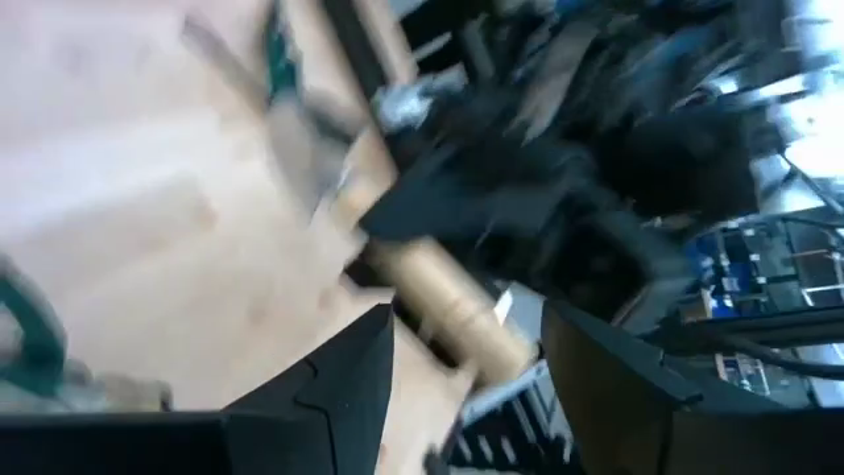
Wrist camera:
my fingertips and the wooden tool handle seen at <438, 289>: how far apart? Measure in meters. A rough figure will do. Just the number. 0.04
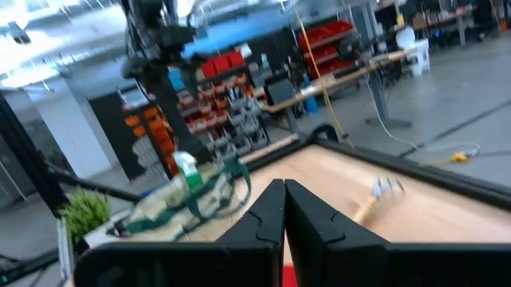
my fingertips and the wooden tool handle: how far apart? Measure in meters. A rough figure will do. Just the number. 0.35
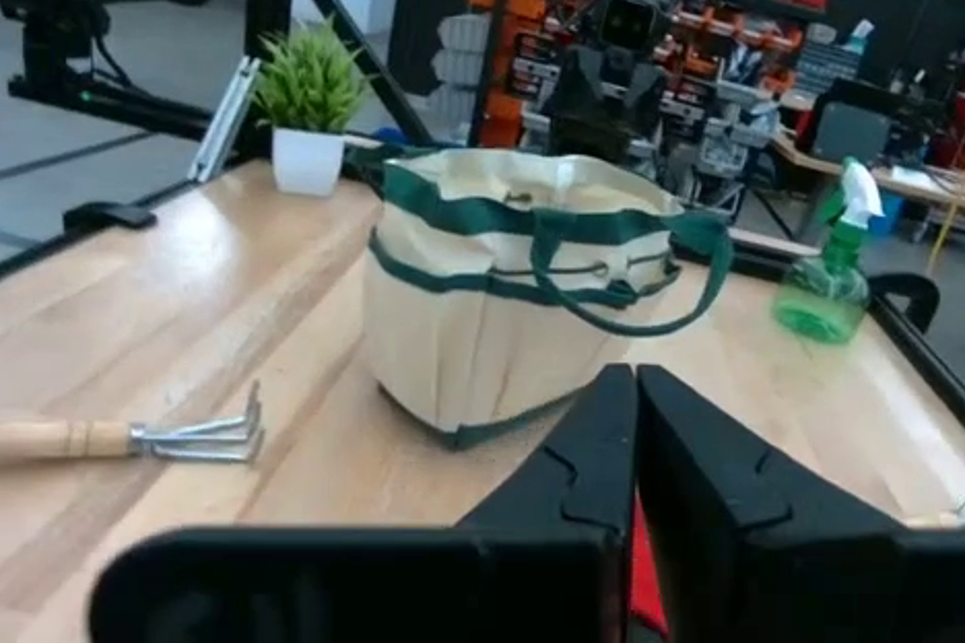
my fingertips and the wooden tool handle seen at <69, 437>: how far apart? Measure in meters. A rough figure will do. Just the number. 0.32
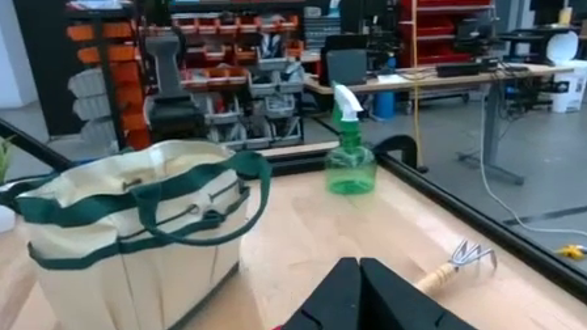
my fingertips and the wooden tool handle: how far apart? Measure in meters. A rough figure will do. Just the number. 0.34
